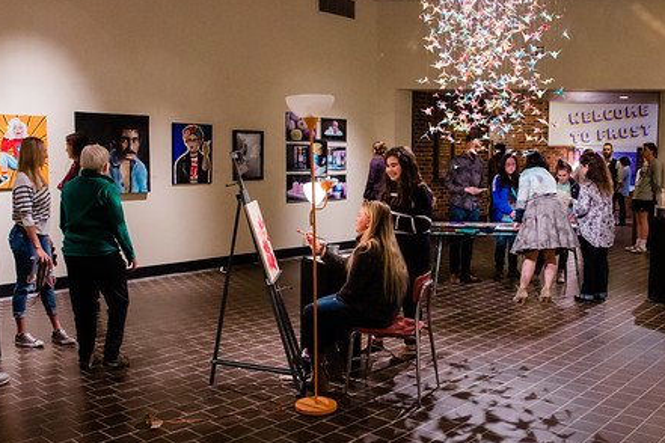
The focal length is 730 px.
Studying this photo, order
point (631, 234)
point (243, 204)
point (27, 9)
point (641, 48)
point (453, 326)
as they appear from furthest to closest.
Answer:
point (631, 234), point (641, 48), point (27, 9), point (453, 326), point (243, 204)

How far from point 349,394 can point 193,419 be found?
41.0 inches

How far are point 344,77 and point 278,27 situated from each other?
1.62m

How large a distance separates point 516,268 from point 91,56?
5.87 metres

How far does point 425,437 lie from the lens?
407 centimetres

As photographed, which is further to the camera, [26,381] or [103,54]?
[103,54]

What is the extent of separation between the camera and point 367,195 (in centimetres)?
838

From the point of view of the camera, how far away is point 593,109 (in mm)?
15041

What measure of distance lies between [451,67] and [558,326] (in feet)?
21.7

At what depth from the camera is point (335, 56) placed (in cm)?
1176

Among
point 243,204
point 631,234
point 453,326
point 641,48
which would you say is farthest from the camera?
point 631,234

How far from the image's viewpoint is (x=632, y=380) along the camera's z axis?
16.7 ft

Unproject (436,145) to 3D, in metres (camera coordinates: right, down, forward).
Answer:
(1.96, -1.43, 13.65)

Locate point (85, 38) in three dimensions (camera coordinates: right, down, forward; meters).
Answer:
(-2.79, -2.07, 8.44)

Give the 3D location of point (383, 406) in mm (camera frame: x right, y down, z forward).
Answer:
(327, 1176, 4597)

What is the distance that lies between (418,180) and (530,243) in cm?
269

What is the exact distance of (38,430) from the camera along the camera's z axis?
423 centimetres

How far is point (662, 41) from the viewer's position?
39.0 ft

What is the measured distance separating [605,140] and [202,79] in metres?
9.11

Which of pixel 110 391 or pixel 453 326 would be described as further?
pixel 453 326

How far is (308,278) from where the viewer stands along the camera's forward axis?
17.0ft

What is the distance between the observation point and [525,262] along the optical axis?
315 inches

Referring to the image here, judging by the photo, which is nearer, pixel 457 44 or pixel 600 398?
pixel 600 398
